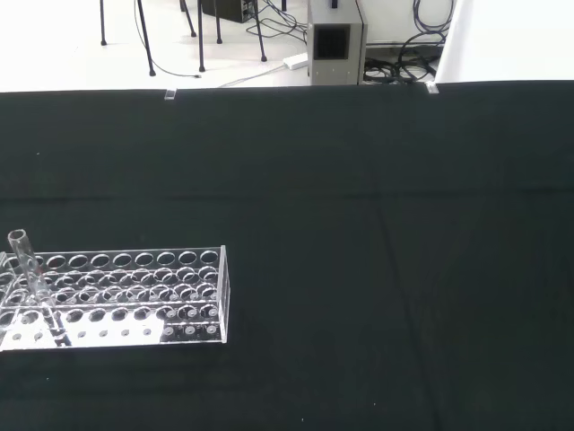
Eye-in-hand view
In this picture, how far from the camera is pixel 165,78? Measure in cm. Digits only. 264.3
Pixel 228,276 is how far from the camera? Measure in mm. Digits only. 648
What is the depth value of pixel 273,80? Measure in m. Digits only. 2.633
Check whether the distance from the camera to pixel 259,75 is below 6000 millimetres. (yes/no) yes
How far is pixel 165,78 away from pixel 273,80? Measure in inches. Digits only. 20.3
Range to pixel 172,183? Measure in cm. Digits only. 83.1
